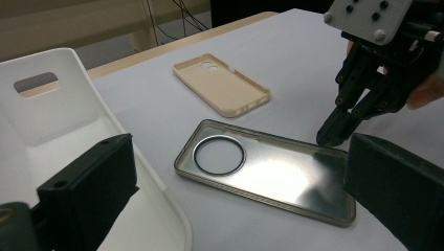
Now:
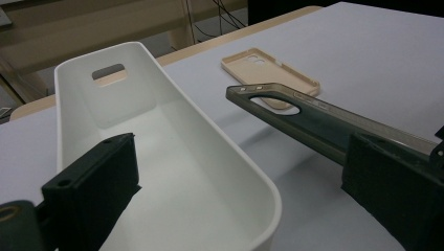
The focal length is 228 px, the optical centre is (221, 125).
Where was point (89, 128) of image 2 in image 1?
[12, 146]
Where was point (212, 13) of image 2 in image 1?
[175, 15]
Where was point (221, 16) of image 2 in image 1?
[185, 18]
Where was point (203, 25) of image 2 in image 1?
[167, 27]
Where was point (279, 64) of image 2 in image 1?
[232, 70]
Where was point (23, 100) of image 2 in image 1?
out of view
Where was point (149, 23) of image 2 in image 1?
[107, 24]
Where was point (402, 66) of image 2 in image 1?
hidden
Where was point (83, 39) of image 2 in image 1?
[30, 40]
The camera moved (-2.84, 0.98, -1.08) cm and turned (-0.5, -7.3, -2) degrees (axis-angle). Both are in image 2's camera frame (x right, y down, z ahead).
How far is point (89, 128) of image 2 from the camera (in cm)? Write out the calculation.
Match in image 1: (12, 146)
Lens distortion: small
Without the rotation = (12, 146) rotated by (0.5, 7.3, 2) degrees = (60, 136)
Disparity in x = 60 - 89 = -29 px
Pixels from centre = 60 - 221 = -161 px
Depth = (focal length × move right - pixels from centre × move ahead) / disparity = (228 × (-2.84) - (-161) × (-1.08)) / (-29) = (-647.52 - 173.88) / (-29) = -821.4 / (-29) = 28.3 cm
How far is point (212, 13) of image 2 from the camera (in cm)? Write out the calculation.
Match in image 1: (175, 15)
Lens distortion: small
Without the rotation = (175, 15) rotated by (0.5, 7.3, 2) degrees = (208, 13)
Disparity in x = 208 - 212 = -4 px, too small to triangulate
Estimated depth ≈ 172.7 cm
